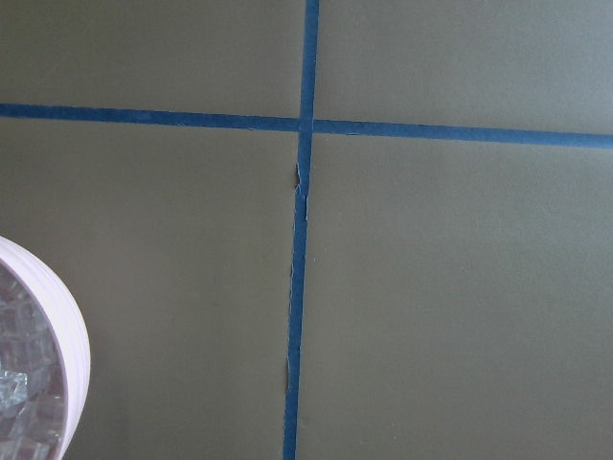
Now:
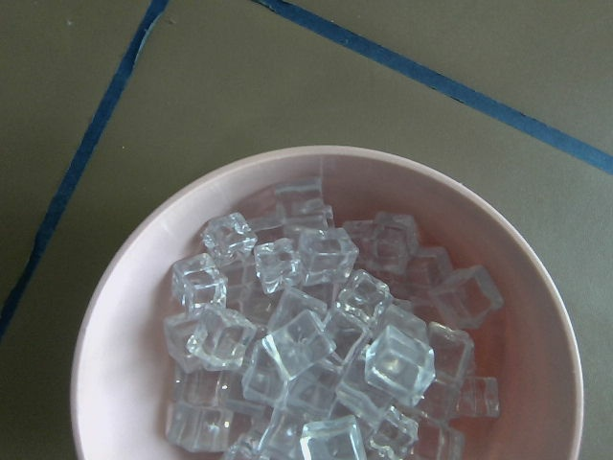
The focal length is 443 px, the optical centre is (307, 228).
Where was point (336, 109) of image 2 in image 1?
out of view
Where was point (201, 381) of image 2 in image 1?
out of view
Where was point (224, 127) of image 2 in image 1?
out of view
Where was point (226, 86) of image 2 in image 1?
out of view
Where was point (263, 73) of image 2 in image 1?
out of view
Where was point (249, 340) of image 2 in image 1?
out of view
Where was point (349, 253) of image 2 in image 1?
out of view
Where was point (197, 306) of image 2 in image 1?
out of view
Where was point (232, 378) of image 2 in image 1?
out of view
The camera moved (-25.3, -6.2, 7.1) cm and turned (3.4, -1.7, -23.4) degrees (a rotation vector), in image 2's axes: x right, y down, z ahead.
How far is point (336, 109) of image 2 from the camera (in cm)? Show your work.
In image 1: out of view, so can't triangulate
Depth ≈ 27.2 cm
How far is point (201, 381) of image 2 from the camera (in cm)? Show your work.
In image 1: out of view, so can't triangulate
Depth ≈ 22.5 cm
